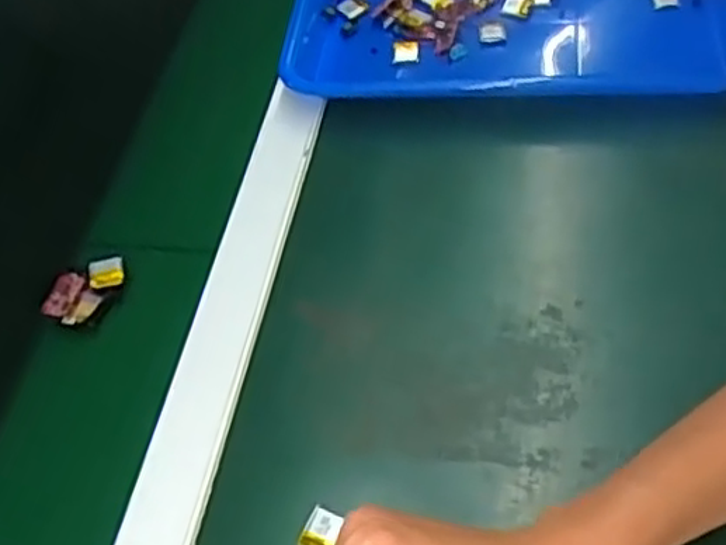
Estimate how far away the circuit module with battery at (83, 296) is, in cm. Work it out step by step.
Opposite edges: (119, 255), (57, 324)
True span ≈ 5.7 cm
Apparent span = √((119 - 57)² + (324 - 255)²) = 93 px
Focal length ≈ 850 px
Depth = focal length × true span / apparent span = 850 × 5.7 / 93 = 52.1 cm
